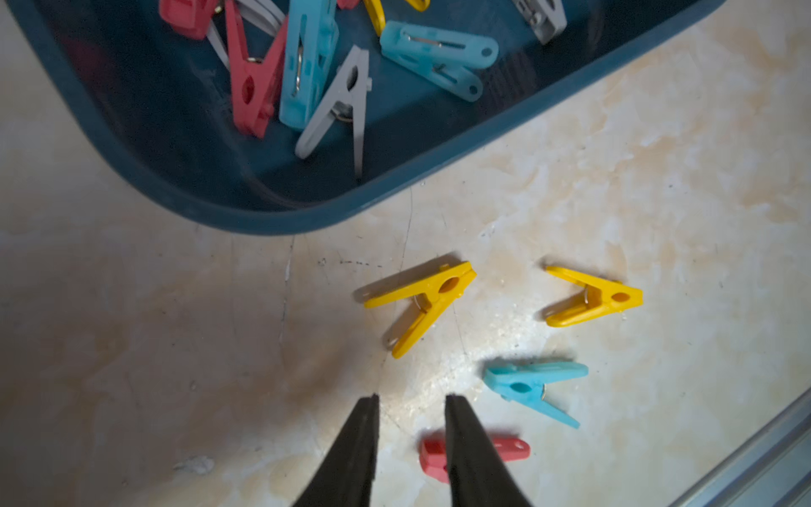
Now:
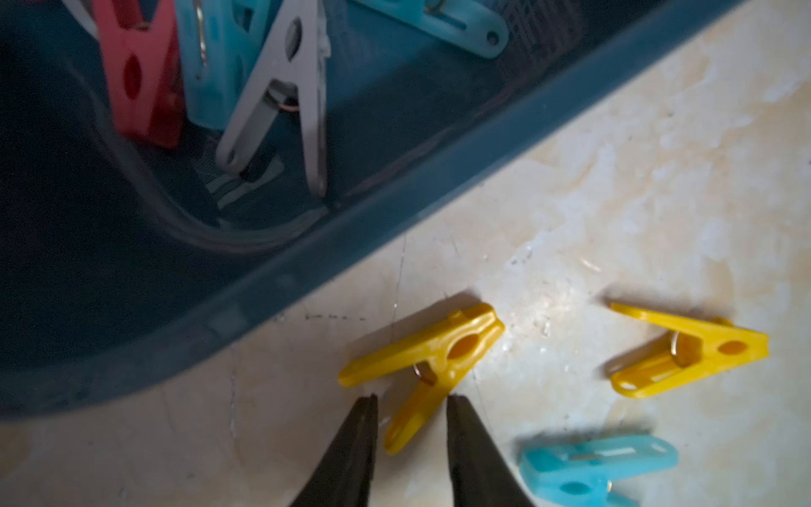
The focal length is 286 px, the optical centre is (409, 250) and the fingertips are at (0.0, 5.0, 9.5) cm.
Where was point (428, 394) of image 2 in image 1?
[423, 320]
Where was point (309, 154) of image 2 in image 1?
[357, 148]
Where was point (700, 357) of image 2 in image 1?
[601, 302]
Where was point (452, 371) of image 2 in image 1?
[440, 302]
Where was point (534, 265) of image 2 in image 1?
[496, 238]
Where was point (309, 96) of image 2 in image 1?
[360, 113]
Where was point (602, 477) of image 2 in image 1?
[538, 381]
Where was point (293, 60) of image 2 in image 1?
[351, 90]
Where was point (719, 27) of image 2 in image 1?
[612, 97]
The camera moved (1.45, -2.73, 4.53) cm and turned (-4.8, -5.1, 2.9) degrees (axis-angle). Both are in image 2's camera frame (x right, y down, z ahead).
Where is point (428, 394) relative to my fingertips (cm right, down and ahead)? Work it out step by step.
Same point in image 1: (423, 320)
Lens distortion: small
With the camera's turn undone = (423, 320) rotated by (4.8, 5.1, -2.9) degrees = (451, 294)
Disparity in y = 294 - 394 = -100 px
Pixels from centre = 294 - 250 = 44 px
Depth = (focal length · move down - pixels from centre · move ahead) / disparity = (286 · (-2.73) - 44 · 4.53) / (-100) = (-780.78 - 199.32) / (-100) = -980.1 / (-100) = 9.8 cm
Right of the camera ≈ 0.6 cm
Down from the camera ≈ 4.6 cm
Offset = (right, down, depth) - fingertips = (0.6, 4.6, 9.8) - (0.0, 5.0, 9.5) = (0.6, -0.4, 0.3) cm
Between the fingers? yes
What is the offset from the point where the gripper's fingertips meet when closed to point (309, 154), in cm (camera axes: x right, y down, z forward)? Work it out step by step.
Same point in image 1: (357, 148)
Lens distortion: small
With the camera's turn undone = (357, 148) rotated by (4.8, 5.1, -2.9) degrees = (376, 124)
Disparity in x = 376 - 309 = 67 px
Pixels from centre = 376 - 409 = -33 px
Depth = (focal length · move right - pixels from centre · move ahead) / disparity = (286 · 1.45 - (-33) · 4.53) / 67 = (414.7 - (-149.49)) / 67 = 564.19 / 67 = 8.4 cm
Right of the camera = (x - centre x) · depth / focal length = (309 - 409) · 8.4 / 286 = -2.9 cm
Down from the camera = (y - centre y) · depth / focal length = (154 - 250) · 8.4 / 286 = -2.8 cm
Offset = (right, down, depth) - fingertips = (-2.9, -2.8, 8.4) - (0.0, 5.0, 9.5) = (-2.9, -7.8, -1.1) cm
Between the fingers? no
